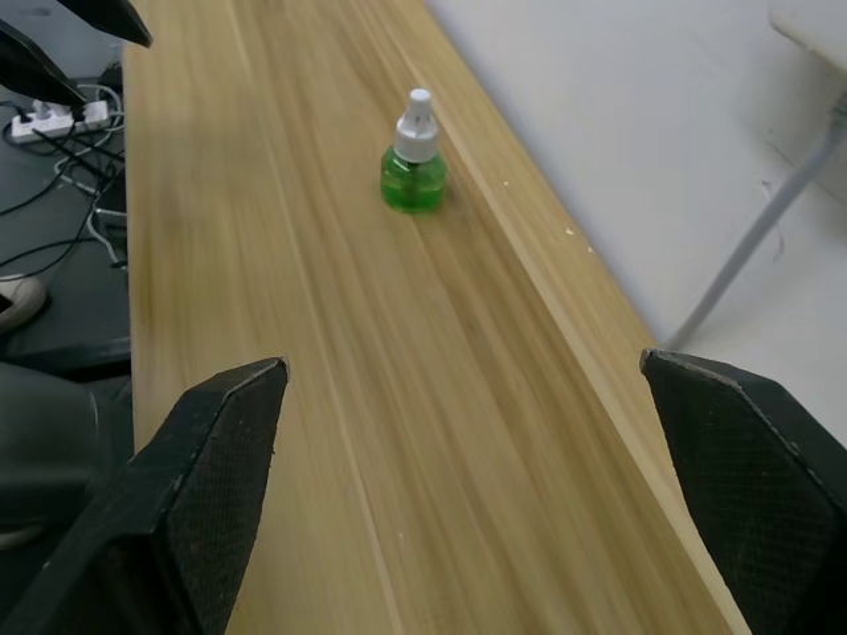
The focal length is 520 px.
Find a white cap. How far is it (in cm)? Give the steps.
Pixel: (416, 139)
Edge pixels: (397, 123), (437, 128)
Size in the image = √((437 - 397)² + (128 - 123)²) = 40 px
Actual size ≈ 2.7 cm
Depth = focal length × actual size / size in the image = 520 × 2.7 / 40 = 35.1 cm
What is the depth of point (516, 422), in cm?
30.1
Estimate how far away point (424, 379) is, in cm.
31.2
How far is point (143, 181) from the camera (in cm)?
38.4
